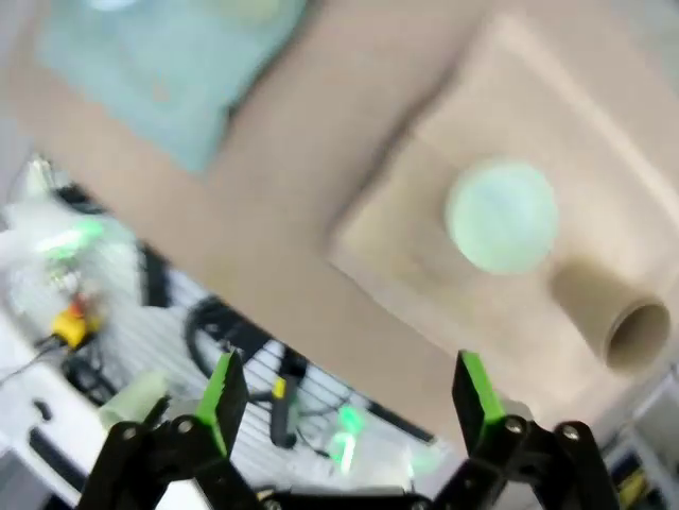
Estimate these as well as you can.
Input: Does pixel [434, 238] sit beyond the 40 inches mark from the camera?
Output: No.
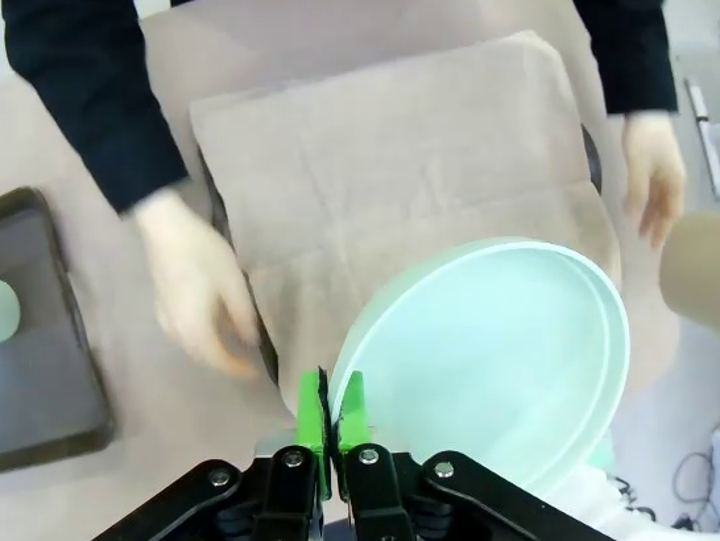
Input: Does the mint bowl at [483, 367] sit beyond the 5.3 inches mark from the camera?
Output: Yes.
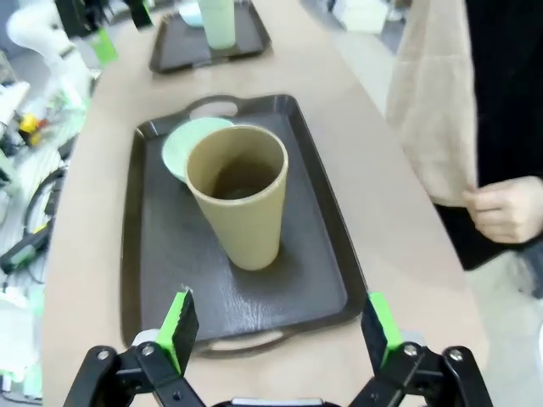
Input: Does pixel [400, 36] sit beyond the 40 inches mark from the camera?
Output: Yes.
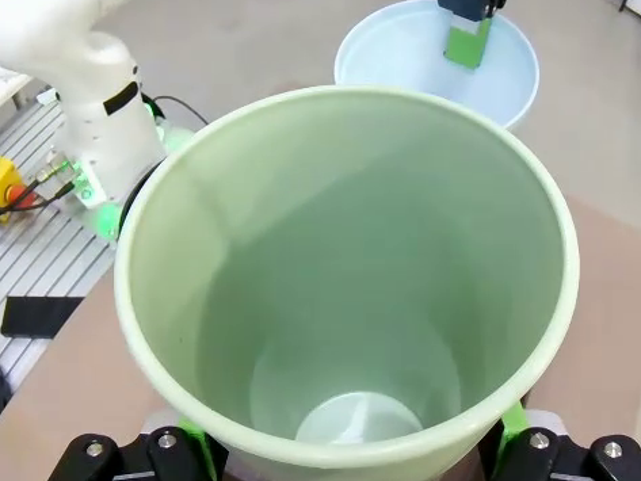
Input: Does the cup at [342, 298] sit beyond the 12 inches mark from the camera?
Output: No.
